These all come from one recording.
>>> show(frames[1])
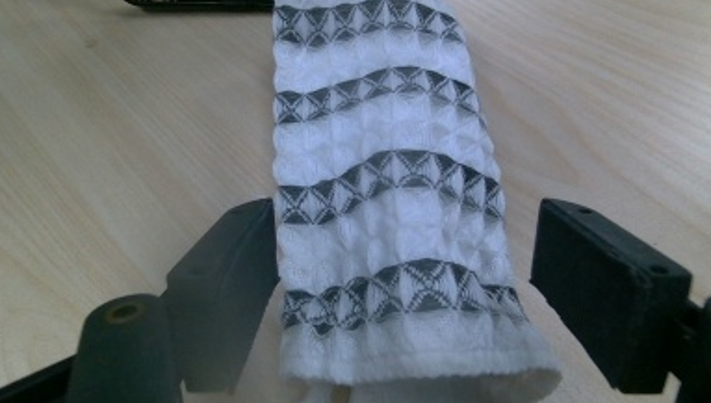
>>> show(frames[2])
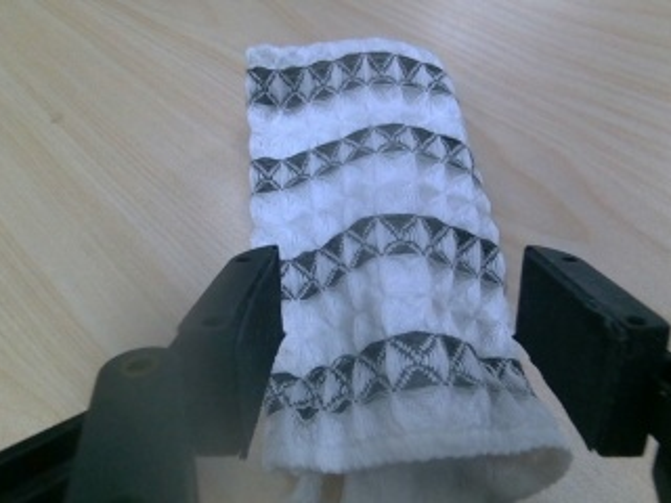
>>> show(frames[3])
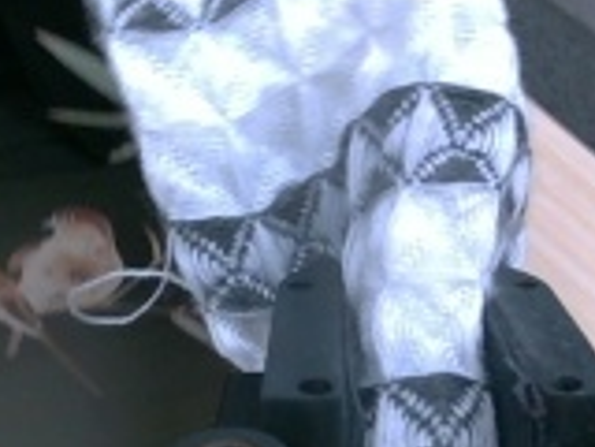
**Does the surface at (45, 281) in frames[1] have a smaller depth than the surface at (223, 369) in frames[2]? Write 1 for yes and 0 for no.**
0

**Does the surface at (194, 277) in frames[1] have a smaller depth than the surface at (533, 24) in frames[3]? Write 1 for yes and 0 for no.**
1

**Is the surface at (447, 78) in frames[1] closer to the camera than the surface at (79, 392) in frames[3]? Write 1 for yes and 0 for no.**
1

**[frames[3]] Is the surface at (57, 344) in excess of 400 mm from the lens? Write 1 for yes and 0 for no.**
0

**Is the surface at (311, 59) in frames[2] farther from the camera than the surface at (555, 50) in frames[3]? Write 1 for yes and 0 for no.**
0

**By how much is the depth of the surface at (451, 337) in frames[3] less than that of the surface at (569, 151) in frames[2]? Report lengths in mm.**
79 mm

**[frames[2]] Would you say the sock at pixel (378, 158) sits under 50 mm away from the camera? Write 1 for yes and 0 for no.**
0

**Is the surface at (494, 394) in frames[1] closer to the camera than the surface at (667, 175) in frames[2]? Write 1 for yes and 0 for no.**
1

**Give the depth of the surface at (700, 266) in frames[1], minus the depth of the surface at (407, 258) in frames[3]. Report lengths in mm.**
39 mm

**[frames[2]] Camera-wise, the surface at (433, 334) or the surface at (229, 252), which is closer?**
the surface at (433, 334)

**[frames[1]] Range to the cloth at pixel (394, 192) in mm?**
106 mm

